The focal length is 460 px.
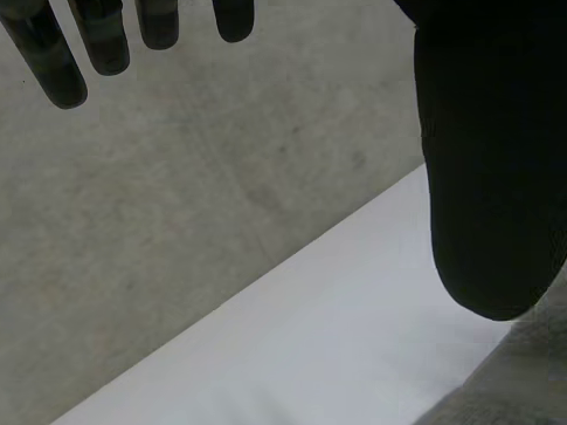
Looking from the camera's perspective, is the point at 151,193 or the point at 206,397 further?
the point at 151,193

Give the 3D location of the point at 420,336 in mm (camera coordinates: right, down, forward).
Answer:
(112, 102, 385)

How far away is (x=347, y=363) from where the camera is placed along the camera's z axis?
0.40 meters

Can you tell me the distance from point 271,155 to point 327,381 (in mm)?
408

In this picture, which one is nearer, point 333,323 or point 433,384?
point 433,384

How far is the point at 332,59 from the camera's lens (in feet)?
2.50

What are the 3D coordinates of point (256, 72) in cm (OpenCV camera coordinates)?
(-4.2, -21.7, 70.8)

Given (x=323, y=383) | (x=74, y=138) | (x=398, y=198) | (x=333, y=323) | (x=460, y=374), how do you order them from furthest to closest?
(x=398, y=198) > (x=74, y=138) > (x=333, y=323) > (x=323, y=383) > (x=460, y=374)

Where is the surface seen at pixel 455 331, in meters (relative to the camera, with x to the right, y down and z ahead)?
(0.134, 0.093, 0.368)

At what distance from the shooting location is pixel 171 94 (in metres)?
0.66

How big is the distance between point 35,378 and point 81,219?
22.3 cm

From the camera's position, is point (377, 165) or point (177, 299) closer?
point (177, 299)

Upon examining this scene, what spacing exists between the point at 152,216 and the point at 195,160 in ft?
0.34

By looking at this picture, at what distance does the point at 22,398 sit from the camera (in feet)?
1.91

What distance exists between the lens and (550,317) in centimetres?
32.6

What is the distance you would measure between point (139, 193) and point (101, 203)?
5.4cm

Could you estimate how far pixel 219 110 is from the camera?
2.250 ft

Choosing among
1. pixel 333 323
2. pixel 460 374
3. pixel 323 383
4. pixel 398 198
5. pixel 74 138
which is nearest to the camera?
pixel 460 374

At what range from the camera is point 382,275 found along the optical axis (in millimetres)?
519

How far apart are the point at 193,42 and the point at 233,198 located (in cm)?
23.6

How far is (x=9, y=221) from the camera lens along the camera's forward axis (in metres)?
0.57

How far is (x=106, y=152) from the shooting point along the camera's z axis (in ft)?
2.04

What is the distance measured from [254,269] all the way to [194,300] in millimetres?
104
